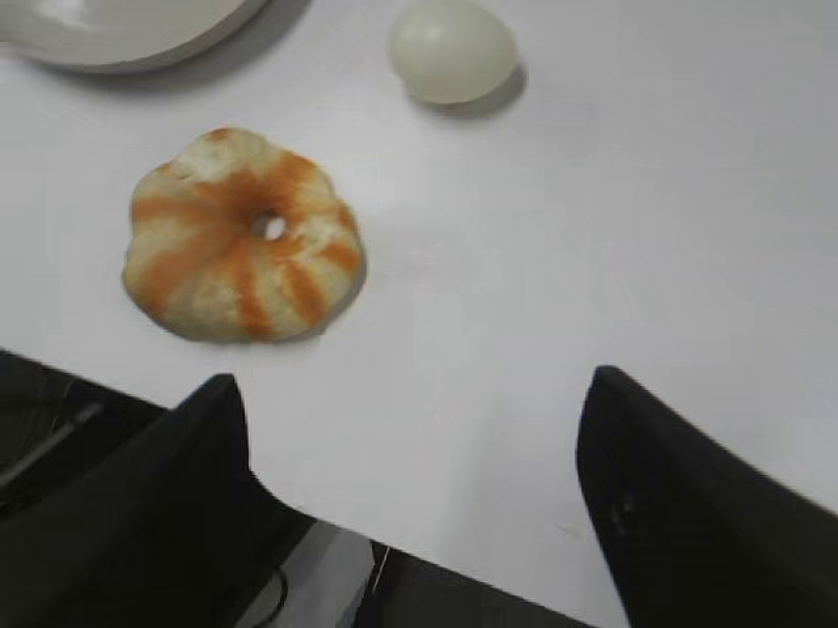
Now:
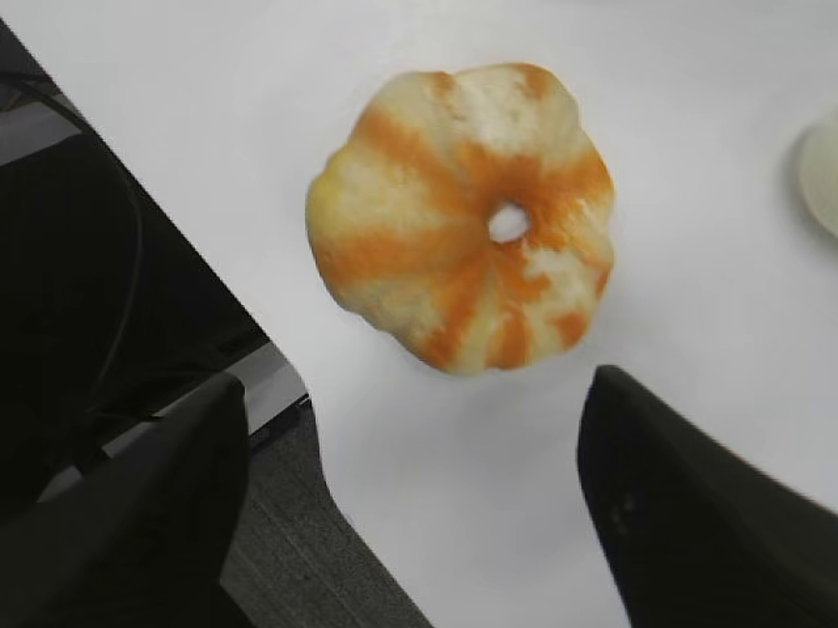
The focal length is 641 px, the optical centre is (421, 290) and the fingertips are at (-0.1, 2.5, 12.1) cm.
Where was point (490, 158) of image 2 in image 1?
[215, 185]
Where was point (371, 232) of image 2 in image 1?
[154, 260]
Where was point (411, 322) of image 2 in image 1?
[222, 307]
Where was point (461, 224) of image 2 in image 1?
[212, 226]
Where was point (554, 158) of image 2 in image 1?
[260, 166]
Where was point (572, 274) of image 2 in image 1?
[319, 224]
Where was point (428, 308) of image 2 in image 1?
[224, 289]
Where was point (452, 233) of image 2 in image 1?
[208, 233]
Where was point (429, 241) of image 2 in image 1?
[194, 244]
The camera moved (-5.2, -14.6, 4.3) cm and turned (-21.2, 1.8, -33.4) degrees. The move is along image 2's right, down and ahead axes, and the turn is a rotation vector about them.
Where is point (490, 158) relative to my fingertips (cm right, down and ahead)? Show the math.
In image 1: (215, 185)
Lens distortion: small
Corrected for the turn = (215, 185) rotated by (21.2, -1.8, 33.4) degrees = (340, -206)
Parallax in y = -206 − 158 = -364 px
Pixels from centre = -206 − 290 = -496 px
Depth = (focal length × move down − pixels from centre × move ahead) ÷ parallax = (641 × (-14.6) − (-496) × 4.3) ÷ (-364) = (-9358.6 − (-2132.8)) ÷ (-364) = -7225.8 ÷ (-364) = 19.9 cm
Right of the camera = (x − centre x) × depth ÷ focal length = (490 − 421) × 19.9 ÷ 641 = 2.1 cm
Down from the camera = (y − centre y) × depth ÷ focal length = (158 − 290) × 19.9 ÷ 641 = -4.1 cm
From the fingertips = (right, down, depth) − fingertips = (2.1, -4.1, 19.9) − (-0.1, 2.5, 12.1) = (2.2, -6.6, 7.8) cm
Is that point where the fingertips would close? no
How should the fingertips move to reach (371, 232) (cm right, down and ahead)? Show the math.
In image 1: (154, 260)
Lens distortion: small
Corrected for the turn = (154, 260) rotated by (21.2, -1.8, 33.4) degrees = (237, -161)
Parallax in y = -161 − 232 = -393 px
Pixels from centre = -161 − 290 = -451 px
Depth = (focal length × move down − pixels from centre × move ahead) ÷ parallax = (641 × (-14.6) − (-451) × 4.3) ÷ (-393) = (-9358.6 − (-1939.3)) ÷ (-393) = -7419.3 ÷ (-393) = 18.9 cm
Right of the camera = (x − centre x) × depth ÷ focal length = (371 − 421) × 18.9 ÷ 641 = -1.5 cm
Down from the camera = (y − centre y) × depth ÷ focal length = (232 − 290) × 18.9 ÷ 641 = -1.7 cm
From the fingertips = (right, down, depth) − fingertips = (-1.5, -1.7, 18.9) − (-0.1, 2.5, 12.1) = (-1.4, -4.2, 6.8) cm
Is that point where the fingertips would close? no
